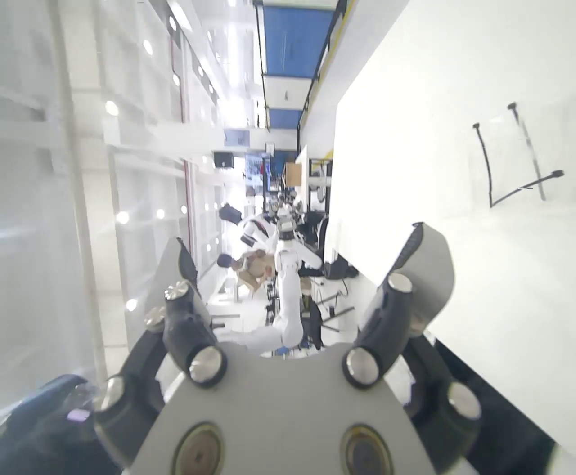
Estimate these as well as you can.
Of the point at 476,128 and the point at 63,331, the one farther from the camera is the point at 63,331.
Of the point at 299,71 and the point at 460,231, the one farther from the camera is the point at 299,71.
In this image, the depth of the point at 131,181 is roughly 3.54m.
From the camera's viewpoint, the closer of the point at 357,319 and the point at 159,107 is the point at 357,319.
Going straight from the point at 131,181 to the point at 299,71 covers 3.47m.
